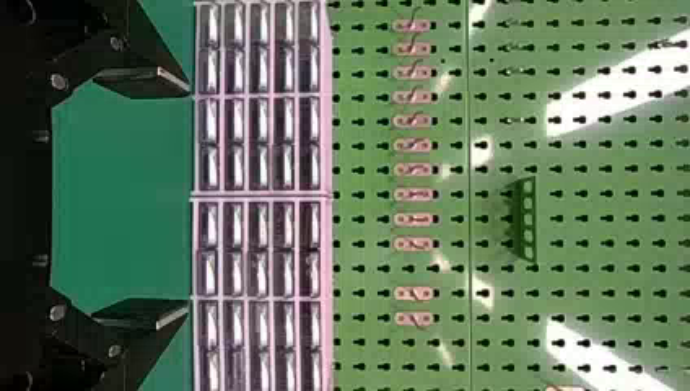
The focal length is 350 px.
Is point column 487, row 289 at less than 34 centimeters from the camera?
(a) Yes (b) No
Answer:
(b)
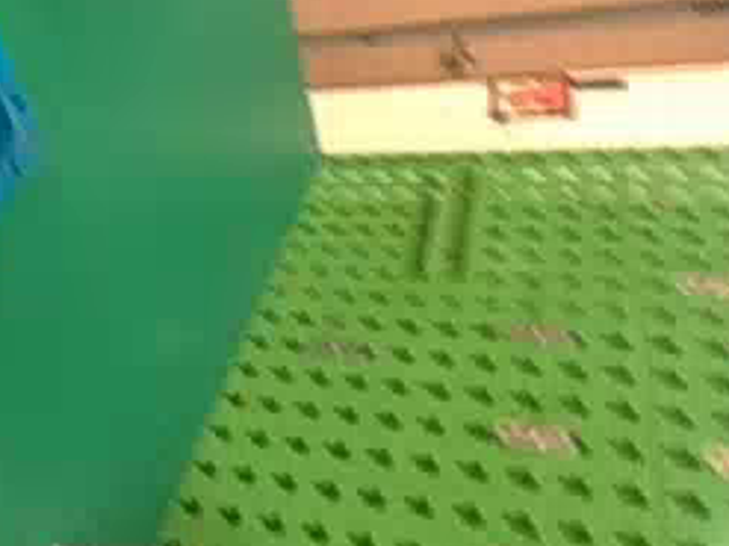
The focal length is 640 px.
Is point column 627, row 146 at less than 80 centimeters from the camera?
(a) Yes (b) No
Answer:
(b)
